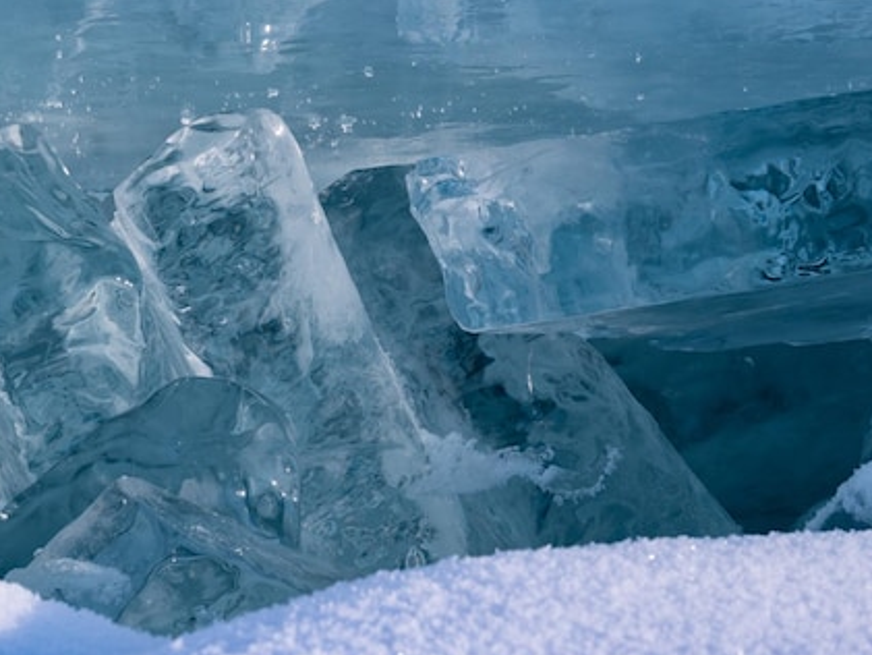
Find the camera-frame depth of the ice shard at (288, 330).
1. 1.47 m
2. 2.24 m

2

